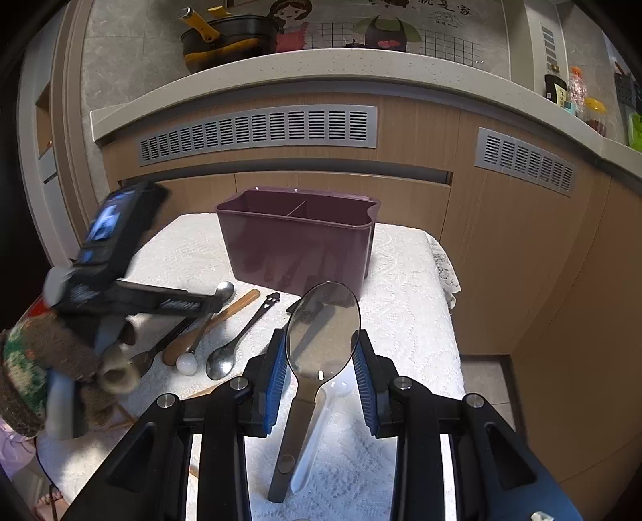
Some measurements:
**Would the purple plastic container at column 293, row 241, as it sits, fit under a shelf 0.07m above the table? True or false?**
false

